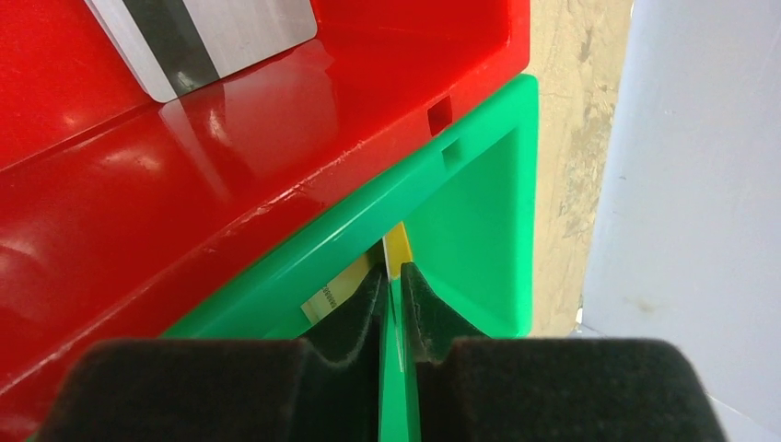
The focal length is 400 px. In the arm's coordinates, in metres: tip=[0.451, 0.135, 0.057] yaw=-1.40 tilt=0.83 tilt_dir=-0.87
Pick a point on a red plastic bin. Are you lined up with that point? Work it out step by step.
Red plastic bin: pixel (156, 192)
Going straight down, the gripper lands at: (338, 233)
Offset right in the image ~ -0.070 m
Offset up in the image ~ 0.056 m
Image right, in the arm's axes = (cos(yaw), sin(yaw)) = (cos(-1.40), sin(-1.40)) = (0.170, -0.985)
Image up, in the arm's axes = (-sin(yaw), cos(yaw)) = (0.985, 0.170)
Move = offset right * image right + offset up * image up = -0.070 * (0.170, -0.985) + 0.056 * (0.985, 0.170) = (0.043, 0.078) m
New position = tip + move = (0.451, 0.135) + (0.043, 0.078) = (0.494, 0.213) m
Distance to move = sqrt(0.043**2 + 0.078**2) = 0.089 m
Lined up (within 0.02 m)? 0.089 >= 0.02, so no
